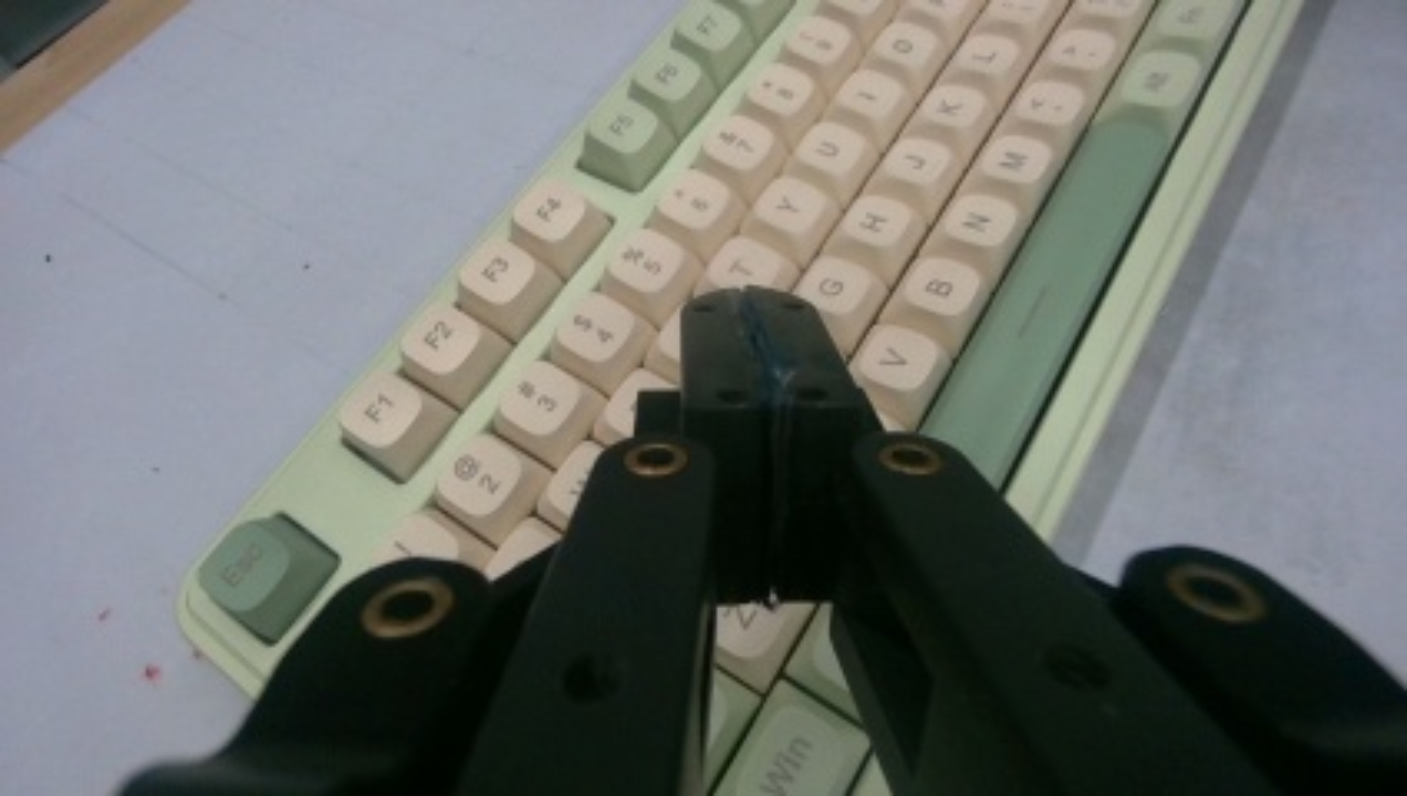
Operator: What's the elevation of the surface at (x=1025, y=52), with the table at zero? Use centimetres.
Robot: 2.9
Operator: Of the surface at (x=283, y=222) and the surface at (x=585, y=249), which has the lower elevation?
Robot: surface at (x=283, y=222)
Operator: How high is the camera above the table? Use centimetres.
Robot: 15.4
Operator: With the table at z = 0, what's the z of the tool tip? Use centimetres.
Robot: 6.2
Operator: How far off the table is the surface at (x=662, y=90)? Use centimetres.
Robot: 3.8
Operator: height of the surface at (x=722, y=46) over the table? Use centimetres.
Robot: 3.7
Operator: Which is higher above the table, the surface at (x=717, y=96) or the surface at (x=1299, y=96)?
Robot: surface at (x=717, y=96)
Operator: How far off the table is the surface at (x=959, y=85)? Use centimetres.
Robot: 2.8
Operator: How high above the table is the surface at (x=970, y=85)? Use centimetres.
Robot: 2.8
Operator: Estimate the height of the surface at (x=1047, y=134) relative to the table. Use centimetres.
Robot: 2.8
